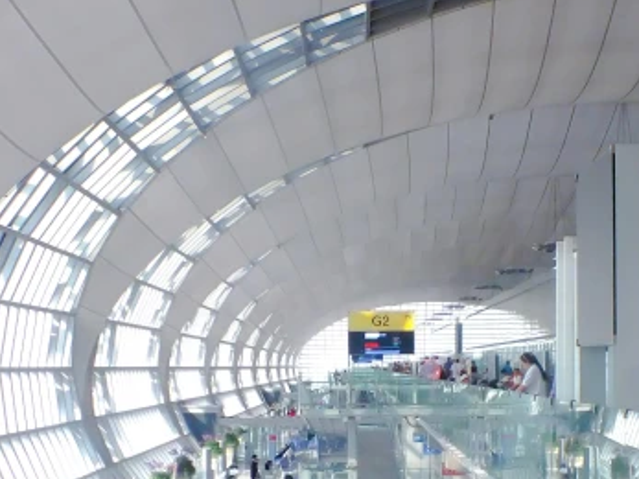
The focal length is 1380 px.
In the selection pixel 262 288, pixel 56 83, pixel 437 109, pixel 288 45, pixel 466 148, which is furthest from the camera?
pixel 262 288

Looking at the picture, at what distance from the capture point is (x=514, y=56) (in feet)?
117

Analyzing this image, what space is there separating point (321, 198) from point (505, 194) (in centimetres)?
1160

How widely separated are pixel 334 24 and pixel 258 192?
794 inches

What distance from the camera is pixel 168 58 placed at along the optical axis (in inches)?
1023

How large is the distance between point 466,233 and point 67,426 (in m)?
34.3

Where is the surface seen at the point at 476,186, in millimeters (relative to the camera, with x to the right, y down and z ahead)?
(6846, -2292, 60385)

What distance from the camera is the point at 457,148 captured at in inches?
1958

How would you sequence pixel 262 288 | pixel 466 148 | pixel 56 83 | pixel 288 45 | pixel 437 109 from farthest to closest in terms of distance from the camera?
pixel 262 288 > pixel 466 148 > pixel 437 109 > pixel 288 45 > pixel 56 83

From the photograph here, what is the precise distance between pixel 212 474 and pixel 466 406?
1861cm

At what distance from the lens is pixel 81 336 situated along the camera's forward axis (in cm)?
4405

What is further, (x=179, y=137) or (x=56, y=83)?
(x=179, y=137)

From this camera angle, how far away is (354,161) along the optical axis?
49045mm

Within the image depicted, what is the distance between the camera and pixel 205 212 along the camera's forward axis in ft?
141

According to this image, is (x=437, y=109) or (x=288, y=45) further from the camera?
(x=437, y=109)

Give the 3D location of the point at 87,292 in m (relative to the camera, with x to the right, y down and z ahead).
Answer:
(-7.08, 1.61, 42.51)

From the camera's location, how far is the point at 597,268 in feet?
84.9

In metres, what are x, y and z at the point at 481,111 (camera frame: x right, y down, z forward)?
(4.68, -3.69, 39.87)

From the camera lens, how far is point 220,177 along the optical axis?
133 ft

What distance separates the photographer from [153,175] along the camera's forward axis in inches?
1528

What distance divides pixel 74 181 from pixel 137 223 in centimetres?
673

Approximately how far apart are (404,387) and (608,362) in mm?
13031

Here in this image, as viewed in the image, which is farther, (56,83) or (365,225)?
(365,225)
